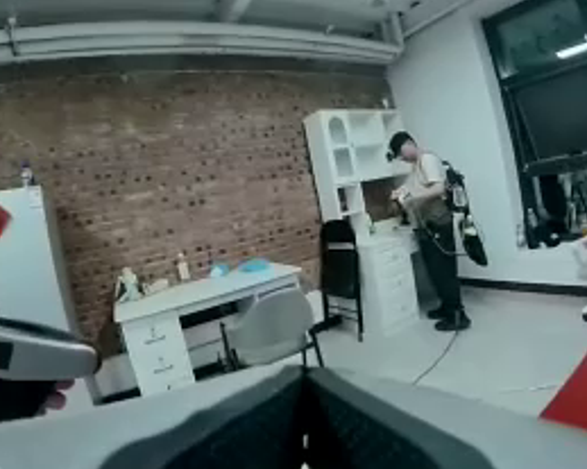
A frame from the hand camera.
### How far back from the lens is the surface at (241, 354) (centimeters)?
Around 174.2cm.

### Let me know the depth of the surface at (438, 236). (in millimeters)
That's 2460mm.

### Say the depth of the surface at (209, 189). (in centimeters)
256.8cm.

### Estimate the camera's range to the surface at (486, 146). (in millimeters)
Roughly 2727mm from the viewpoint.

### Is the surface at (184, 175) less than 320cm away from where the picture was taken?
yes

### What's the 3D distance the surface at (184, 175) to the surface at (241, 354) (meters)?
roughly 1.400m

